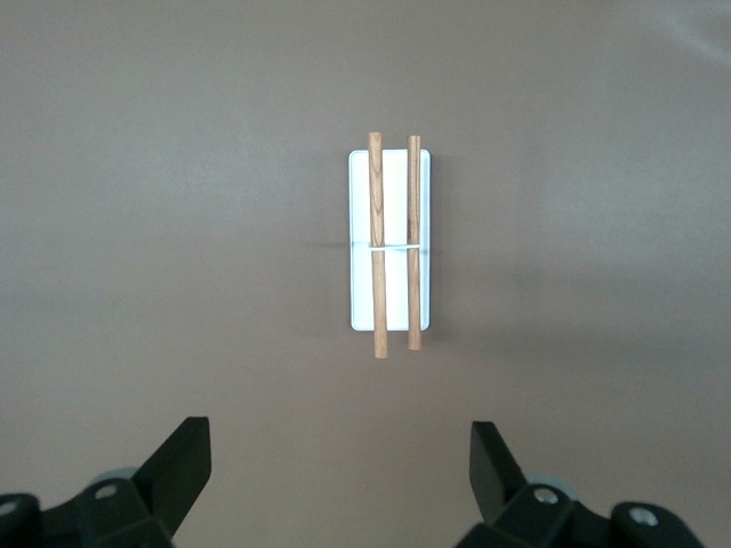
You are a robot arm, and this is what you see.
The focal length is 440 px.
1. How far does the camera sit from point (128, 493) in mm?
107 mm
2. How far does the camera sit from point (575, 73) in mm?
560 mm
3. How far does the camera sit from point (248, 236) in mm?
594 mm
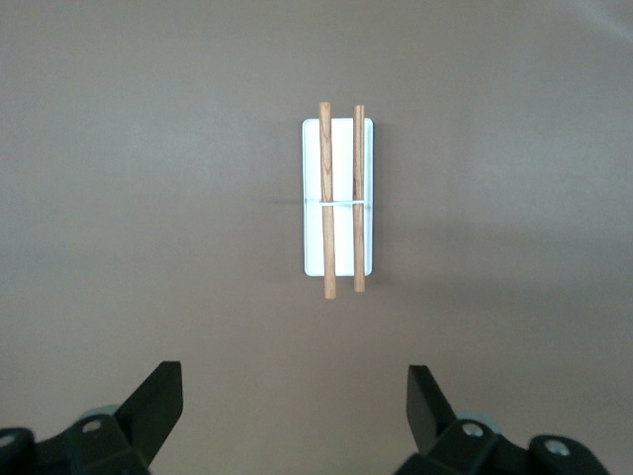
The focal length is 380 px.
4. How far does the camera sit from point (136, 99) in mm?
577 mm
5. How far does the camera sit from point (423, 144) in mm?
575 mm
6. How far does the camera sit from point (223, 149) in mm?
585 mm
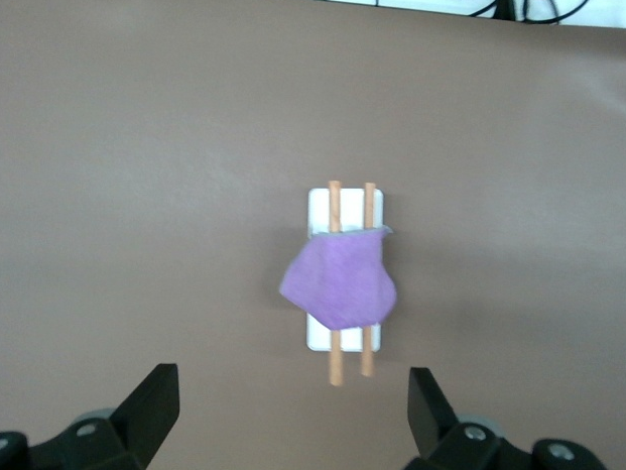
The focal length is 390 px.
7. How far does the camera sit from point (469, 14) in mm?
557 mm
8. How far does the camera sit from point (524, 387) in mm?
565 mm
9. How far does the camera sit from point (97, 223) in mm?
589 mm
